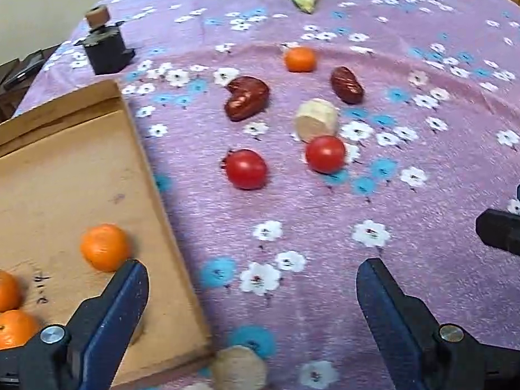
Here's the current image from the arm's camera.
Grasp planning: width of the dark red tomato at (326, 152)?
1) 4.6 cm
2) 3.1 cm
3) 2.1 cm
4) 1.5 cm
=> 2
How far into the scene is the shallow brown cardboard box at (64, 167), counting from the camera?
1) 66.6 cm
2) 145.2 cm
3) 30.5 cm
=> 3
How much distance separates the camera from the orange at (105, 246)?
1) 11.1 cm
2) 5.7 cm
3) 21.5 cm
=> 3
